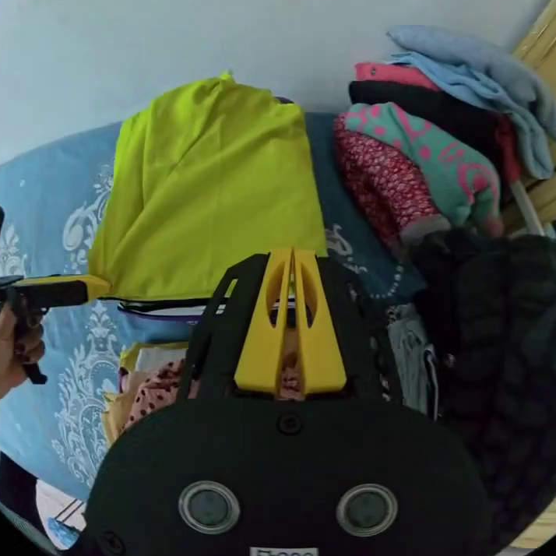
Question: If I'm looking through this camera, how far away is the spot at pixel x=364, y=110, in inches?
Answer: 16.6 in.

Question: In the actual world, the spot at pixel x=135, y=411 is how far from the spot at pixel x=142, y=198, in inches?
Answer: It comes to 12.1 in.

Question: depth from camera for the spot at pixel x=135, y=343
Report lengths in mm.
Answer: Its depth is about 384 mm.

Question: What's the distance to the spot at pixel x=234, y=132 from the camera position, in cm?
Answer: Looks like 33.0 cm.

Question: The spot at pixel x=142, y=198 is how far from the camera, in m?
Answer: I'd say 0.292 m.

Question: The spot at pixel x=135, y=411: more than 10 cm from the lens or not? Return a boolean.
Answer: True

